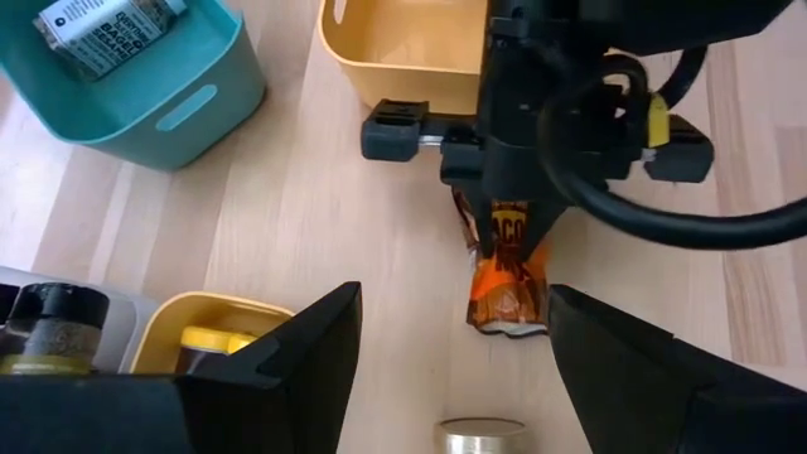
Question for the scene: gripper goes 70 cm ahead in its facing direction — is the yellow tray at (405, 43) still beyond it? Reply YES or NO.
NO
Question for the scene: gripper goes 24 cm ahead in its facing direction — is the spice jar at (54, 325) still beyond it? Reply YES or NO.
NO
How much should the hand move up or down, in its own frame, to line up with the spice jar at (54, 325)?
down: 7.4 cm
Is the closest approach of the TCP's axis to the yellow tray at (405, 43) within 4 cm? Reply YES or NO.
NO
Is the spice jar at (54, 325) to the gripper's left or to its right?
left
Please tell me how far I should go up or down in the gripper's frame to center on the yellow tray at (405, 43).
up: 8.8 cm
